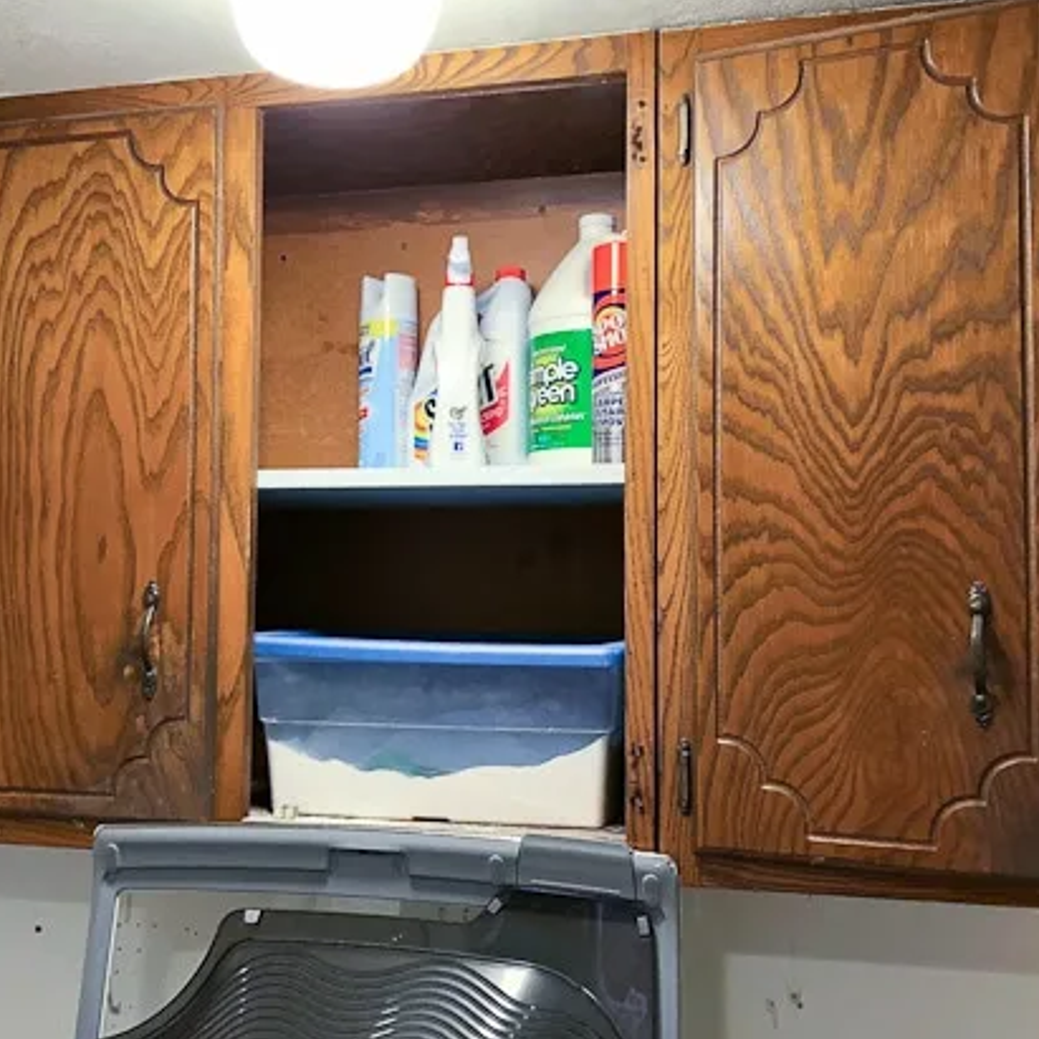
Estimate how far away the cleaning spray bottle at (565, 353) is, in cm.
137.6
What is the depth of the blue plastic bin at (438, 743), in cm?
130.0
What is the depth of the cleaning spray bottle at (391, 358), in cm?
146.7
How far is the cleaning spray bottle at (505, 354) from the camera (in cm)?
141.7
